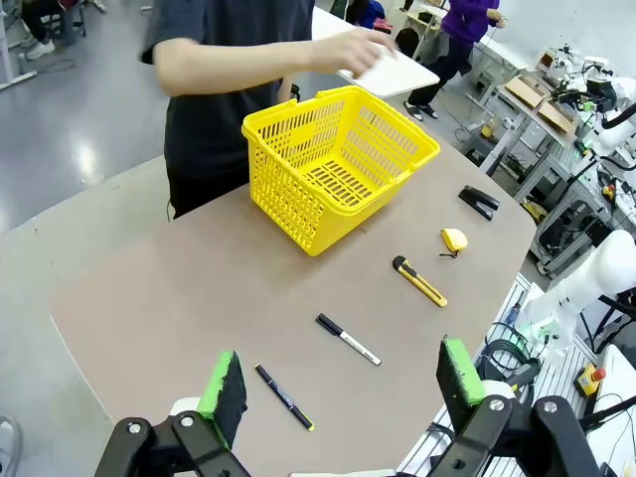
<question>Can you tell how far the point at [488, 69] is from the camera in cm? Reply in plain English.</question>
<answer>Close to 356.5cm.</answer>
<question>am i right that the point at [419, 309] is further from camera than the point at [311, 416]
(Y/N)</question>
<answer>Y.</answer>
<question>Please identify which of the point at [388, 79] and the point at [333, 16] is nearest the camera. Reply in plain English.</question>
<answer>Looks like the point at [388, 79].</answer>
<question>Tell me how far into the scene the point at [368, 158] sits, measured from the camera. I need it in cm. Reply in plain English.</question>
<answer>About 83.0cm from the camera.</answer>
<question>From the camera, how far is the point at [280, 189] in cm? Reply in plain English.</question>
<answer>Depth: 60.9cm.</answer>
